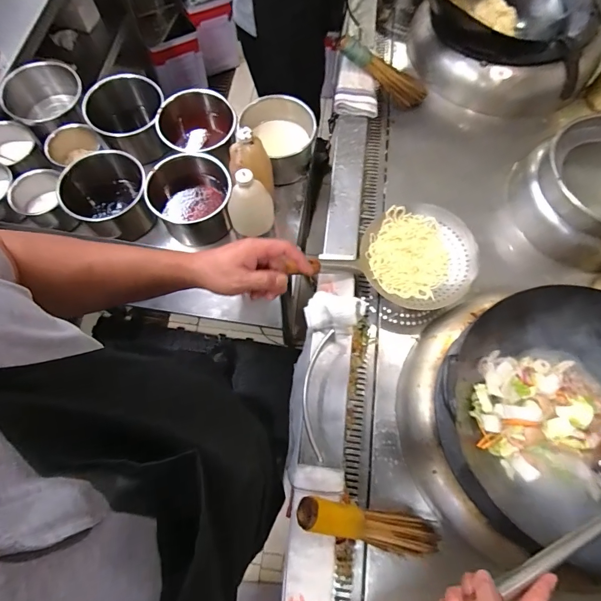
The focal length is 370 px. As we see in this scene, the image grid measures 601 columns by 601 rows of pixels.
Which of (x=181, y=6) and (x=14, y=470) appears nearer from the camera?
(x=14, y=470)

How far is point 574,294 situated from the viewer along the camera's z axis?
0.657 meters

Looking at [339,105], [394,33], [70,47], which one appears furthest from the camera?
[70,47]

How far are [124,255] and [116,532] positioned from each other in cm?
29.3

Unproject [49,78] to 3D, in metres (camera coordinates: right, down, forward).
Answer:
(-0.606, -0.537, 0.898)

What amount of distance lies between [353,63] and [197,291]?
2.993ft

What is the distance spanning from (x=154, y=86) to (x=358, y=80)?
1.801 ft

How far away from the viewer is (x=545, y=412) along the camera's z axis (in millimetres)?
686

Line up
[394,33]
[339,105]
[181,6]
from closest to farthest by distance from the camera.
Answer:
[339,105] → [394,33] → [181,6]

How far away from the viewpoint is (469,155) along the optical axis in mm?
1082

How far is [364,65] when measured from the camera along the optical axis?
1022 millimetres

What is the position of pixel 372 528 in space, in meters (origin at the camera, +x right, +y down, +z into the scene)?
(0.126, 0.400, 0.650)

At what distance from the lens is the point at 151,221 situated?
0.860 metres

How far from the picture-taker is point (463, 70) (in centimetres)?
109.7

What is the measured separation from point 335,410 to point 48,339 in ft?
1.837

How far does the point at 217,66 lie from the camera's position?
2.100 m

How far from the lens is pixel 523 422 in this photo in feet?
2.221

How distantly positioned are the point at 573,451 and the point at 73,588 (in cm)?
75.4

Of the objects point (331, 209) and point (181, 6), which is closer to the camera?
point (331, 209)

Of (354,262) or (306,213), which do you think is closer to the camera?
(354,262)

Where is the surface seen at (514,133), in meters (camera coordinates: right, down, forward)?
(0.625, -0.488, 1.084)

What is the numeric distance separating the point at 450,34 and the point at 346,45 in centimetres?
32.4

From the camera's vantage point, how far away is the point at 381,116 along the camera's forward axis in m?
1.094
